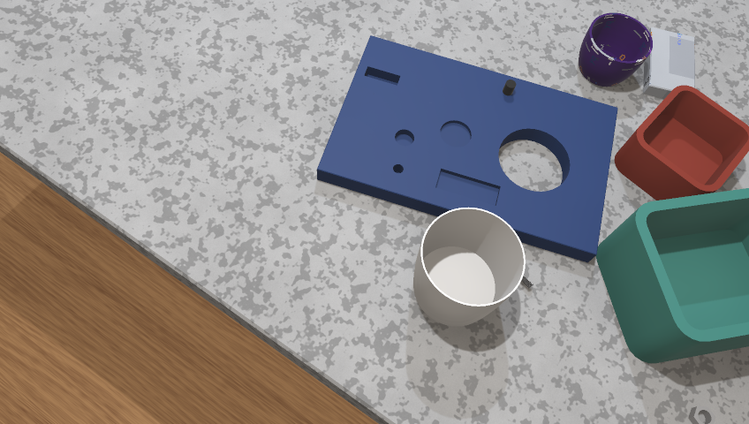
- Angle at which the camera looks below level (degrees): 64 deg
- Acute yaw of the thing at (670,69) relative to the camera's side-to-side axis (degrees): 77 deg
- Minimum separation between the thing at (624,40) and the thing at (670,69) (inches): 0.5 in
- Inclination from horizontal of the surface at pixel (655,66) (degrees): 1 deg
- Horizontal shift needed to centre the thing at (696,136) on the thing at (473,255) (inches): 8.3 in
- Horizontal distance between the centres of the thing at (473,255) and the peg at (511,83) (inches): 6.5 in
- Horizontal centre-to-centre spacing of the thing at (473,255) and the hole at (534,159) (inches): 4.5 in
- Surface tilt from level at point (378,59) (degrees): 0 deg
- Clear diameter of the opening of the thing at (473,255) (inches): 2.4 in
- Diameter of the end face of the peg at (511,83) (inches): 0.3 in
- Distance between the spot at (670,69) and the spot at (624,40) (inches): 1.8 in
